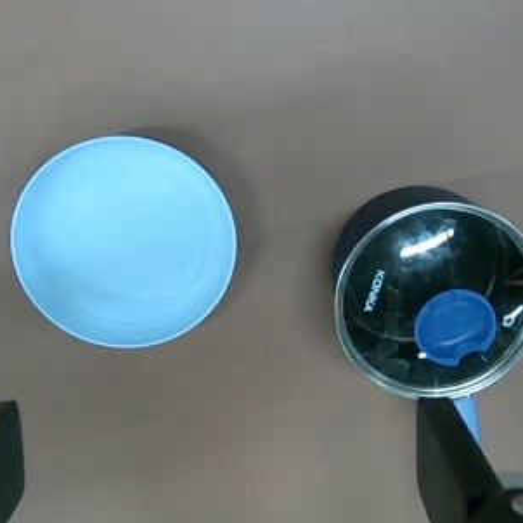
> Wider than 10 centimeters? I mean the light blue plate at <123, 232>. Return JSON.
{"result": true}
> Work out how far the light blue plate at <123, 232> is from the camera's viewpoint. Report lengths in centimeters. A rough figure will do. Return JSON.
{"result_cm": 62}
